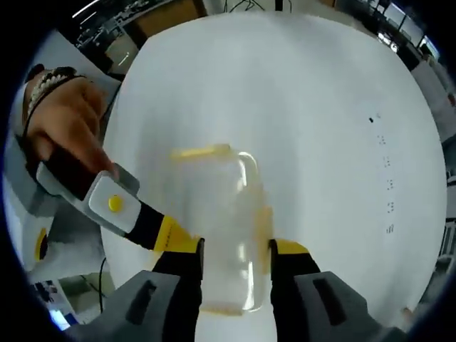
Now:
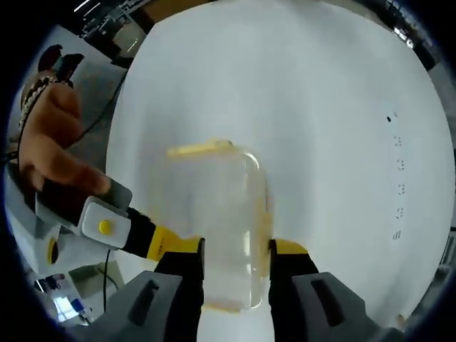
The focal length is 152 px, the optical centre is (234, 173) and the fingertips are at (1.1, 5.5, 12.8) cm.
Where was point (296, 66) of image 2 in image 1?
[284, 77]
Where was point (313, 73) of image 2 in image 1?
[300, 83]
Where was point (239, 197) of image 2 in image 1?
[238, 198]
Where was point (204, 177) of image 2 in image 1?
[203, 180]
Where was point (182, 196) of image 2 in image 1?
[182, 196]
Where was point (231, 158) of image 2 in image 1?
[230, 161]
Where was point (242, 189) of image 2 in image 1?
[242, 190]
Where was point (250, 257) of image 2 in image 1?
[250, 258]
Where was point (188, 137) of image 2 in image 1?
[184, 142]
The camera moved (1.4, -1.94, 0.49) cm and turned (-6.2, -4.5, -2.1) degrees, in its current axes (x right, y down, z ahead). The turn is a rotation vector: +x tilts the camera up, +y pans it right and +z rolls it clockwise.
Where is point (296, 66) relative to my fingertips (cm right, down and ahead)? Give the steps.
Same point in image 1: (284, 77)
Lens distortion: too large to triangulate
Estimated depth ≈ 18.3 cm
Right of the camera ≈ 9.9 cm
Down from the camera ≈ -17.2 cm
Offset = (right, down, depth) - fingertips = (9.9, -17.2, 18.3) - (1.1, 5.5, 12.8) = (8.8, -22.7, 5.5) cm
Would the fingertips close on that exact spot? no
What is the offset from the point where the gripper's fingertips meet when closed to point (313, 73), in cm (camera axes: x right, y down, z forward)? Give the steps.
Same point in image 1: (300, 83)
Lens distortion: too large to triangulate
Estimated depth ≈ 17.7 cm
Right of the camera ≈ 12.6 cm
Down from the camera ≈ -15.9 cm
Offset = (right, down, depth) - fingertips = (12.6, -15.9, 17.7) - (1.1, 5.5, 12.8) = (11.5, -21.4, 4.9) cm
Would the fingertips close on that exact spot? no
